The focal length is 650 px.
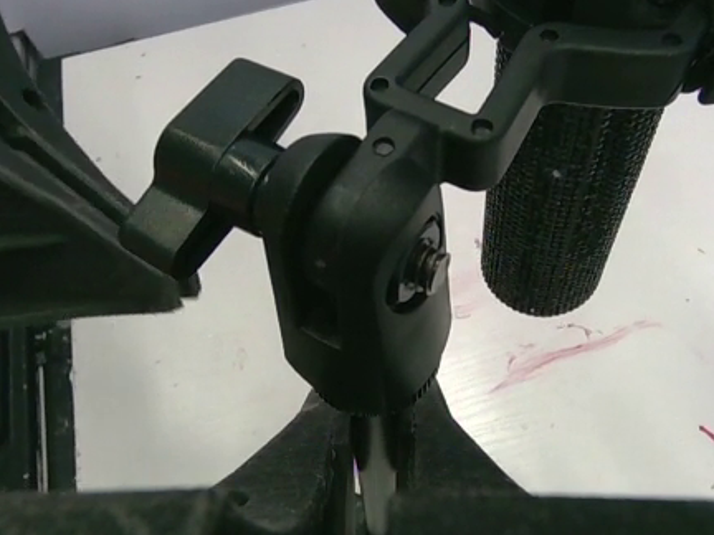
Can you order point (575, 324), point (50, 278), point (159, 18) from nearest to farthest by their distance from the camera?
point (50, 278) < point (575, 324) < point (159, 18)

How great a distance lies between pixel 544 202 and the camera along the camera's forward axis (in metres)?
0.161

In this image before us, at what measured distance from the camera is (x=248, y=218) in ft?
0.310

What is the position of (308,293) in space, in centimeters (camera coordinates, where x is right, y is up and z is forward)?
(-0.7, -0.4, 9.1)

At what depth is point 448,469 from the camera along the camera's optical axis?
8.3cm

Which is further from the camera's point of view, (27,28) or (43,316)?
(27,28)

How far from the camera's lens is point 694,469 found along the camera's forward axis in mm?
343

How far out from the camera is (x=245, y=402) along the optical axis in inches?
15.75

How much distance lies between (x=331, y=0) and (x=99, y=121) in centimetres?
22.8

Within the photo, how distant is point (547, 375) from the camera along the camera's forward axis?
0.383 m

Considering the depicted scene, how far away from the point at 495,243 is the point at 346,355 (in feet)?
0.343

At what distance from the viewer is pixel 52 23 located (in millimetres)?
613

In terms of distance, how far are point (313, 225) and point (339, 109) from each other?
0.452m

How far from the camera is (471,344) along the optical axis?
1.314ft

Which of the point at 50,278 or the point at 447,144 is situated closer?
the point at 447,144

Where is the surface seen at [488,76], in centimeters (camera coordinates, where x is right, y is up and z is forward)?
(10.6, 15.4, 52.0)

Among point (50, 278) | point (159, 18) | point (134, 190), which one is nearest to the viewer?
point (50, 278)

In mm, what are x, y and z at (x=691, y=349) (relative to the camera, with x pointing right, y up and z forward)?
(205, -50, 380)

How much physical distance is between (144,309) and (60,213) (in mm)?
35

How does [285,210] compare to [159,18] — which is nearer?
[285,210]

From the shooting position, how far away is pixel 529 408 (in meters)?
0.374

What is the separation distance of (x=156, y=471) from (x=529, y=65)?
345 millimetres

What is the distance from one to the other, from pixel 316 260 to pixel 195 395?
13.52 inches
